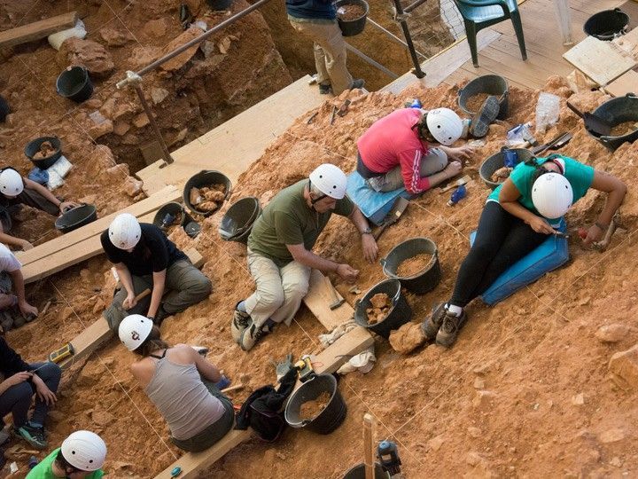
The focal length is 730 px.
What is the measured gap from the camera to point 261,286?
20.1ft

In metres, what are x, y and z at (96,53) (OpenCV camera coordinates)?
(-3.27, -2.73, 10.66)

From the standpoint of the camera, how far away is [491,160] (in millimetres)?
6078

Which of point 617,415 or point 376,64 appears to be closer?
point 617,415

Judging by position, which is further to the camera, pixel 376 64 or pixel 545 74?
pixel 376 64

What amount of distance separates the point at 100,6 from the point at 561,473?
10.1m

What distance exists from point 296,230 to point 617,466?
304 cm

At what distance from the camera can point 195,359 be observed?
544cm

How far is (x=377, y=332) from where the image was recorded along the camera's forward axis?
5.58 m

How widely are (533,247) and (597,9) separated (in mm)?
4475

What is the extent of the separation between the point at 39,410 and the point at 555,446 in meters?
4.45

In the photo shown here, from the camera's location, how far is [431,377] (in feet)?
16.7

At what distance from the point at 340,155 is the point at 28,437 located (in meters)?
3.88

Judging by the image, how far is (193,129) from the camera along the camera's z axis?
37.4ft

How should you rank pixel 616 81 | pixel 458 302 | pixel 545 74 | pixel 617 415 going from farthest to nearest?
pixel 545 74, pixel 616 81, pixel 458 302, pixel 617 415

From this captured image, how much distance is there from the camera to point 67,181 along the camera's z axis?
930cm

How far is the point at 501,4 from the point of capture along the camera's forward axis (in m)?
7.80

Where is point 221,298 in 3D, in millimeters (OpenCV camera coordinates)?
(-921, 559, 6887)

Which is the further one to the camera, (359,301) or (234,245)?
(234,245)

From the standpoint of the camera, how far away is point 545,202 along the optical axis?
466 centimetres

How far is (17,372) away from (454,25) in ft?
33.6

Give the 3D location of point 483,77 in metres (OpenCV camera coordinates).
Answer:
(1.61, -1.58, 7.11)

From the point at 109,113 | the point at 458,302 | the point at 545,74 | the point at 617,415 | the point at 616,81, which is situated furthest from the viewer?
the point at 109,113
